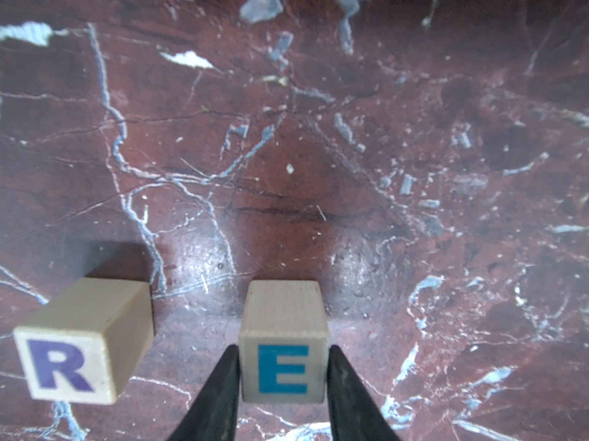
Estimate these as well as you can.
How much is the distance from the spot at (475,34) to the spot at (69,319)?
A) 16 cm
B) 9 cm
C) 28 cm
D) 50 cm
A) 16 cm
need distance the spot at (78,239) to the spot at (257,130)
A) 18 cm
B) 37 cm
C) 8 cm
C) 8 cm
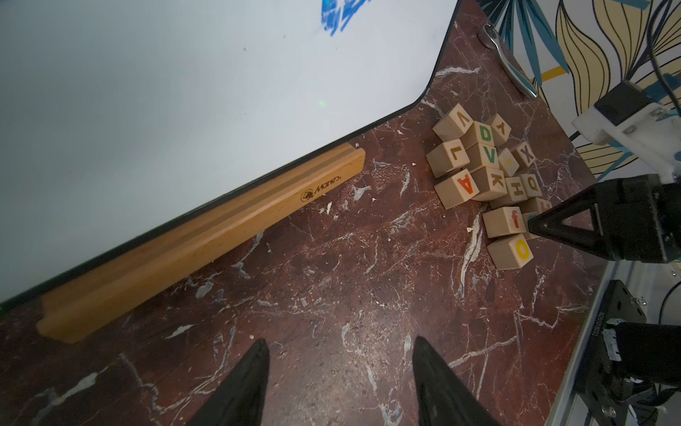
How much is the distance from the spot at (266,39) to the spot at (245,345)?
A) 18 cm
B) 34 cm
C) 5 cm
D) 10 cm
A) 18 cm
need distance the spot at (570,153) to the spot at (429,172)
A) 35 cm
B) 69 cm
A) 35 cm
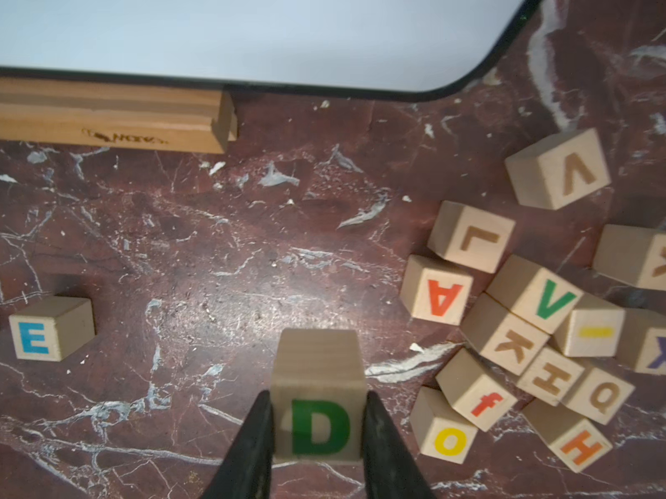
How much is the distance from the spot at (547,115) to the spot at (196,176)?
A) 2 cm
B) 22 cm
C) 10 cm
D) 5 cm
B) 22 cm
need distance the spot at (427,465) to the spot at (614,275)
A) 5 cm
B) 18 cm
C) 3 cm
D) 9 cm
B) 18 cm
